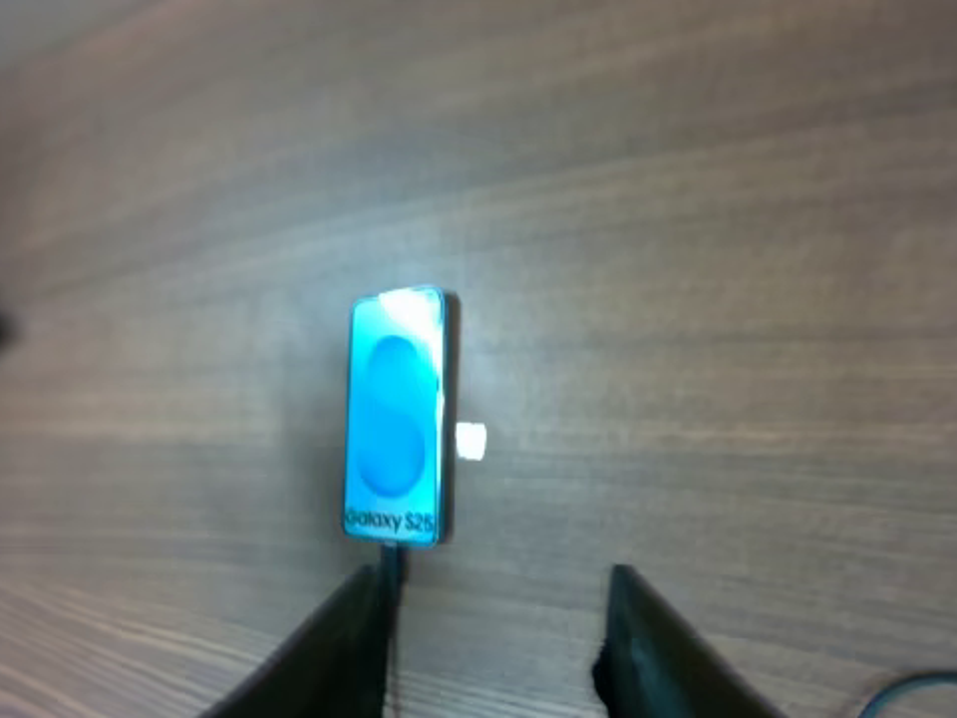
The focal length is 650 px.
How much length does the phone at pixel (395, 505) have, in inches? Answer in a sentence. The longest side of the phone at pixel (395, 505) is approximately 6 inches.
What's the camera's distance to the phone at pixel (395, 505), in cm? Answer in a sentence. Looking through the camera, the phone at pixel (395, 505) is about 37 centimeters away.
